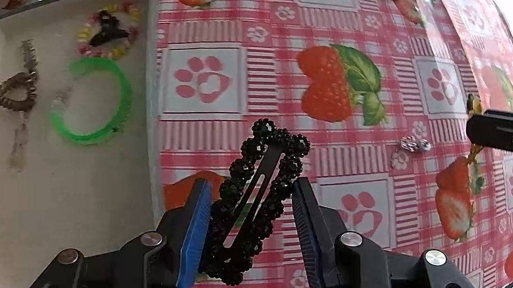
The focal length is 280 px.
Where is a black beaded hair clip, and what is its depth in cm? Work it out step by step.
Location: (222, 262)
Edge pixels: (219, 188), (278, 216)
Span in the image = √((278 - 219)² + (216 - 188)²) = 65 px
Real span ≈ 2.8 cm
Distance = focal length × real span / span in the image = 280 × 2.8 / 65 = 12.1 cm
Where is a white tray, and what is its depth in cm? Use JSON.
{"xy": [87, 197], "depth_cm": 19.6}
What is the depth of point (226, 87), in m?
0.242
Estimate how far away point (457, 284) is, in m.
0.050
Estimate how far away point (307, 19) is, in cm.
27.3
